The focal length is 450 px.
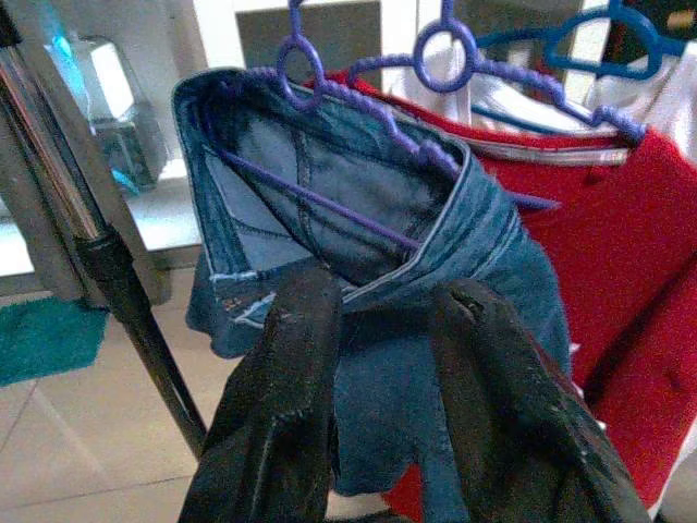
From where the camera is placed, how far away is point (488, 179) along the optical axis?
0.20m

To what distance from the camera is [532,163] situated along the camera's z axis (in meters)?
0.25

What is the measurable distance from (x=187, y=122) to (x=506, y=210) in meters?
0.23

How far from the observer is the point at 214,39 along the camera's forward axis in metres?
0.70

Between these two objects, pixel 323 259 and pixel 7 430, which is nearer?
pixel 323 259

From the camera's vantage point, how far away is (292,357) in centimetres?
6.8

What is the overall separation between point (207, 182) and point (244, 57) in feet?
1.64

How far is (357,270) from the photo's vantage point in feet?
0.99

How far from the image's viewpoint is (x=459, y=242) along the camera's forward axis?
0.20 meters

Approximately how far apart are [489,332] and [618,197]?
0.716 ft

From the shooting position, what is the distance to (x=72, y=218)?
280 millimetres

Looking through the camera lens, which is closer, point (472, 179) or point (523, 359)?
point (523, 359)

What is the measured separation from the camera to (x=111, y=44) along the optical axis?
1.02 meters

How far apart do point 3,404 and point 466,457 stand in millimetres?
1235

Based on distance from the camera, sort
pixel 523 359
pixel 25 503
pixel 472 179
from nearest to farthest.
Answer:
1. pixel 523 359
2. pixel 472 179
3. pixel 25 503

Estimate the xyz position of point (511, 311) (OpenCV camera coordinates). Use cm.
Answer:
(2.9, 0.9, 8.0)

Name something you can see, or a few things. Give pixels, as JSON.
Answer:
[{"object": "purple hanger", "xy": [357, 101]}]

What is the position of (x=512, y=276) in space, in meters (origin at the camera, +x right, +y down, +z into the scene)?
(0.076, 0.007, 0.212)
